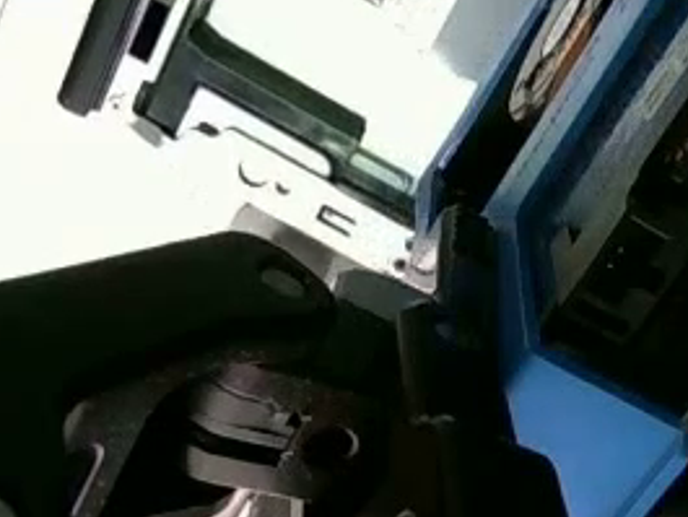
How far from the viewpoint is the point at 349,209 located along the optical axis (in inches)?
11.89

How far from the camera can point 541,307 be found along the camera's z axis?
0.449 ft

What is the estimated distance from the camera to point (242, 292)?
0.353 ft

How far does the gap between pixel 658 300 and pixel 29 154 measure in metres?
0.41

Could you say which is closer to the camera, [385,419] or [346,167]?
[385,419]

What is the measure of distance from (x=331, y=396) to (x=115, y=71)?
8.21 inches

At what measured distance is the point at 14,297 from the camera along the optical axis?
0.305 ft

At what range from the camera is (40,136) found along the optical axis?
1.622ft

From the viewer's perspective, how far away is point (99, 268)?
102 mm

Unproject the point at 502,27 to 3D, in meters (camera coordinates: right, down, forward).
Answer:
(0.045, -0.064, 0.292)

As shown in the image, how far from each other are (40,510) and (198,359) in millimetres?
28

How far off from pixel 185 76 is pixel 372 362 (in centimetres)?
19.8

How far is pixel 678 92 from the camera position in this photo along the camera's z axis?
0.13 meters

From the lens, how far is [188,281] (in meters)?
0.10

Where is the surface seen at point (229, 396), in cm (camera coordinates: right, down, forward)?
(-1.2, 1.4, 10.7)

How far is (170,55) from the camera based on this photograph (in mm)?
297

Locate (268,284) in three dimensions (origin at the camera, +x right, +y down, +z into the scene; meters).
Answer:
(-0.008, 0.003, 0.111)

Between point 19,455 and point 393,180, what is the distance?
0.793ft

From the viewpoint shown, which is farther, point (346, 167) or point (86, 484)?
point (346, 167)
